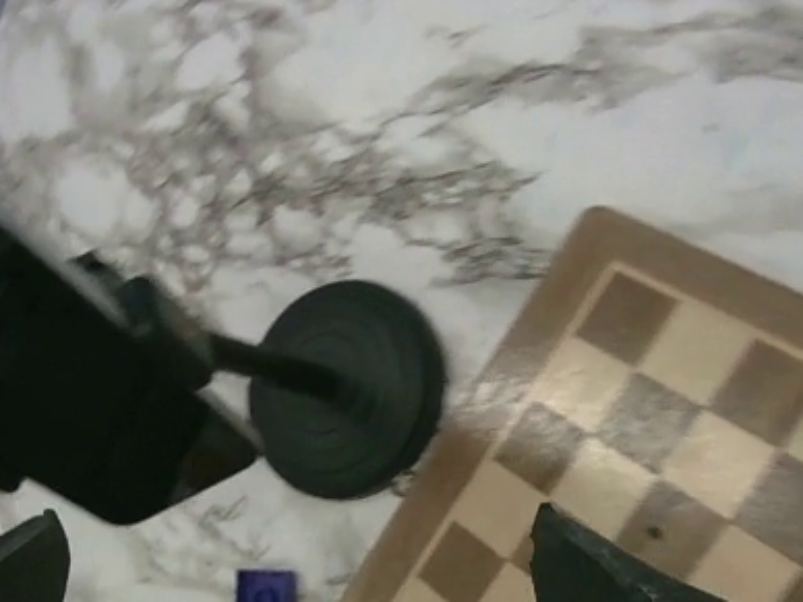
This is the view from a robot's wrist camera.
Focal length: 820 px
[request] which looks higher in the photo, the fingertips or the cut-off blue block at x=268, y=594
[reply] In the photo, the fingertips appear higher than the cut-off blue block at x=268, y=594.
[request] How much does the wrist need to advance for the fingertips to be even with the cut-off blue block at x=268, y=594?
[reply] 12.0cm ahead.
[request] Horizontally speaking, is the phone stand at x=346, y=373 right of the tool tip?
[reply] yes
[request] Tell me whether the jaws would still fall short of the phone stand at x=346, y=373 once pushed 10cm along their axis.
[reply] yes
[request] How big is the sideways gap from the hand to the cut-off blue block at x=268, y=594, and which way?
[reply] My estimate is 2.5cm to the left.
